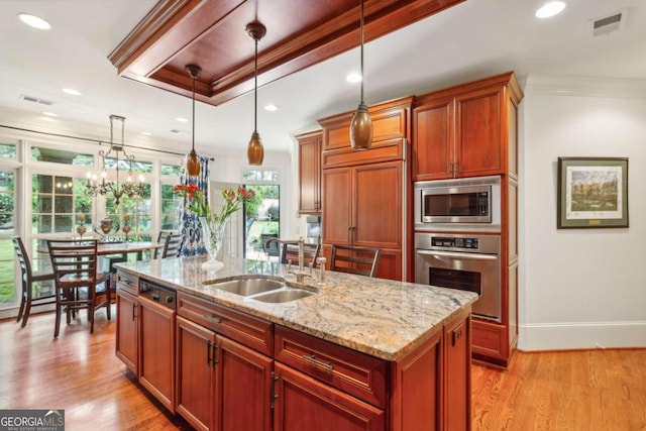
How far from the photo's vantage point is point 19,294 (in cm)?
405

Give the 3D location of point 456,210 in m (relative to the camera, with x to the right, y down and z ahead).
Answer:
(1.23, -0.05, 2.85)

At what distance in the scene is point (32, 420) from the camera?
207cm

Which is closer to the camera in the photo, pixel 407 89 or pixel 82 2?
pixel 82 2

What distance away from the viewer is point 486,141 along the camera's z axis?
270 cm

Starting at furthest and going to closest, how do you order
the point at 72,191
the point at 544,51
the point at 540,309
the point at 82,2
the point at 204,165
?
1. the point at 204,165
2. the point at 72,191
3. the point at 540,309
4. the point at 544,51
5. the point at 82,2

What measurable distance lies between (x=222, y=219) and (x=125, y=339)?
1288 mm

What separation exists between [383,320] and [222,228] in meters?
1.60

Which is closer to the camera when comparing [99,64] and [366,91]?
[99,64]

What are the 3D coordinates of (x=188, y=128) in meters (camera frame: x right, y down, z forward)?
(-2.06, -1.33, 4.75)

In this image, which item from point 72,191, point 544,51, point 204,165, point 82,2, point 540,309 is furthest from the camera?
point 204,165

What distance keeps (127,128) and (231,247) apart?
2687 mm

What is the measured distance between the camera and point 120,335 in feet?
8.51

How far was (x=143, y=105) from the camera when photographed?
146 inches

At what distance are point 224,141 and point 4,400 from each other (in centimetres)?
426

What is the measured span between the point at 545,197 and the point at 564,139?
0.60m

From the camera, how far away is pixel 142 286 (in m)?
2.28

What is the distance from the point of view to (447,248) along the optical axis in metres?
2.89

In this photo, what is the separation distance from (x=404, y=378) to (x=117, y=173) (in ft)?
17.6

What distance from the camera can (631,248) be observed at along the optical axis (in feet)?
10.1

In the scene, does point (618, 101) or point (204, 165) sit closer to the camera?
point (618, 101)

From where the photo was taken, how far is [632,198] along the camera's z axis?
3.07 metres

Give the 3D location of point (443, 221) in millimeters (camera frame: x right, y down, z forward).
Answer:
(1130, 57, 2904)
